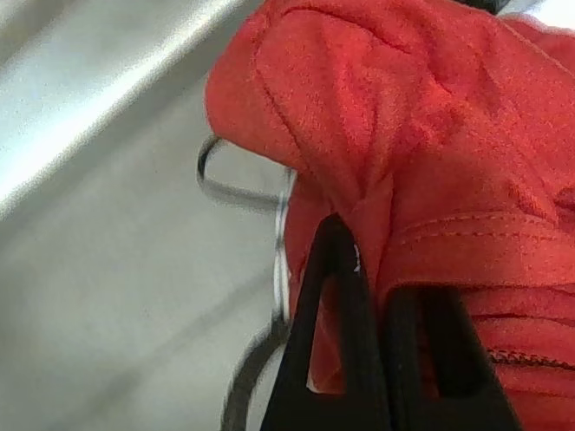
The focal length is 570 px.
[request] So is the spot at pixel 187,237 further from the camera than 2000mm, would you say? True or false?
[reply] false
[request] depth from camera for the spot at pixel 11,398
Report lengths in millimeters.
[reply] 796mm
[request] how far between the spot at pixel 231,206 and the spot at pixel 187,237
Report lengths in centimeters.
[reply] 7.3cm
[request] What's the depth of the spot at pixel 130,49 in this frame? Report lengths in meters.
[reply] 0.689m
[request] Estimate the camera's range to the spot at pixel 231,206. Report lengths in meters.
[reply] 0.754m
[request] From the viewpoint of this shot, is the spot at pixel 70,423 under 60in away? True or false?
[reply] true
